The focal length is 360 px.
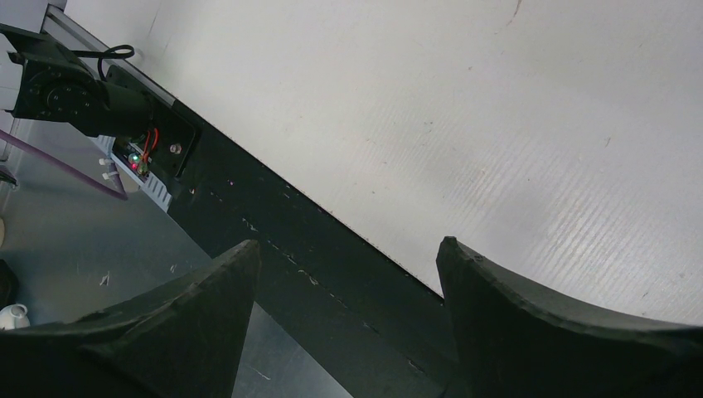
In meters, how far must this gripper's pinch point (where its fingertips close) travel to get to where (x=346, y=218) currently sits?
0.19

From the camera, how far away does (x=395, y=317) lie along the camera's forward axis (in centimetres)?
32.1

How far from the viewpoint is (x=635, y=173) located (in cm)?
24.7

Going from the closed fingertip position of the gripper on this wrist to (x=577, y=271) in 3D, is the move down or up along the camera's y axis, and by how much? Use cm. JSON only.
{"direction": "down", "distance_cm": 3.3}

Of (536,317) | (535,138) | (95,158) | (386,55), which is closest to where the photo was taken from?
(536,317)

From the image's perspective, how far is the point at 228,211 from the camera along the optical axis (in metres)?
0.41

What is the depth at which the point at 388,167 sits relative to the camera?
0.33 meters

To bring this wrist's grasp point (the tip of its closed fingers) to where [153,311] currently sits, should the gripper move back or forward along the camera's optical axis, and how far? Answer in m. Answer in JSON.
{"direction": "back", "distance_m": 0.074}

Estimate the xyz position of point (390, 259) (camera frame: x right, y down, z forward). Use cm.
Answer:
(3.5, 5.2, 32.3)

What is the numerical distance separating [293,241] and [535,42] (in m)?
0.28

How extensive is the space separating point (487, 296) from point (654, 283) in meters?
0.23

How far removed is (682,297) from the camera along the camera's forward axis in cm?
23.6

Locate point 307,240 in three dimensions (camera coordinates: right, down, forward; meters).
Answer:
(-0.045, 0.039, 0.361)

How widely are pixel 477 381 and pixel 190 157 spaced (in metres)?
0.41

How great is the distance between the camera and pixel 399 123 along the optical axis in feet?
1.05

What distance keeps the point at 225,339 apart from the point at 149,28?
504mm

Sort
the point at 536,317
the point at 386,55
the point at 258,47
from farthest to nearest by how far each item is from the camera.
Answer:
the point at 258,47, the point at 386,55, the point at 536,317

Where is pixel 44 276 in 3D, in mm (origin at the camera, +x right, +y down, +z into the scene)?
(-496, 120, 571)

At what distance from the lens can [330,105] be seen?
1.151 ft

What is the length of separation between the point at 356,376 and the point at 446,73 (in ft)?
0.94

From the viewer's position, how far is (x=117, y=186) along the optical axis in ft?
1.62

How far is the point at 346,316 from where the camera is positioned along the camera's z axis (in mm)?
341

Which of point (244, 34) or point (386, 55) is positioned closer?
point (386, 55)

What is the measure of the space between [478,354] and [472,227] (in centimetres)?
20.0

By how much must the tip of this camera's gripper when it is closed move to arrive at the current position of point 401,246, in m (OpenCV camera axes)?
(0.045, 0.022, 0.169)

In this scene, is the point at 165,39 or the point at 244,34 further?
the point at 165,39

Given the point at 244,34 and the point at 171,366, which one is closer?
the point at 171,366
